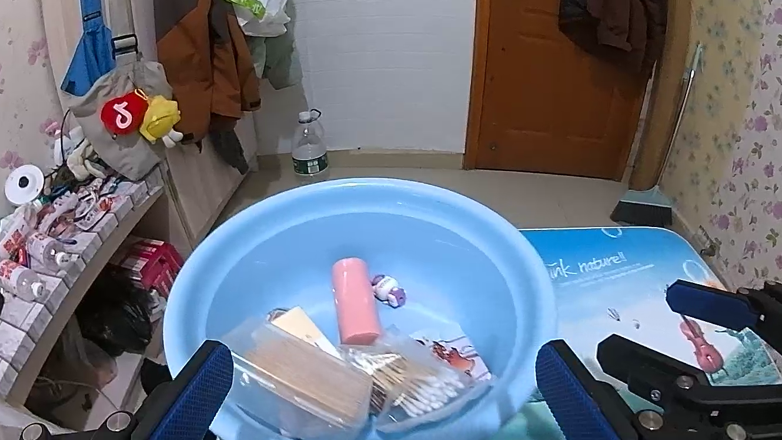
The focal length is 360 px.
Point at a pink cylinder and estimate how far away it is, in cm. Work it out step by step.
Position in the image: (357, 312)
Edges: (335, 305), (374, 299)
Size in the image = √((374 - 335)² + (305 - 299)²) = 39 px
True size ≈ 3.3 cm
Depth = focal length × true size / size in the image = 360 × 3.3 / 39 = 30.5 cm
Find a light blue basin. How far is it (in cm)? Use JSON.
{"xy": [465, 267], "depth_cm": 29.9}
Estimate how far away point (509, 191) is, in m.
1.539
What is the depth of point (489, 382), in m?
0.211
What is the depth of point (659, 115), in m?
1.241
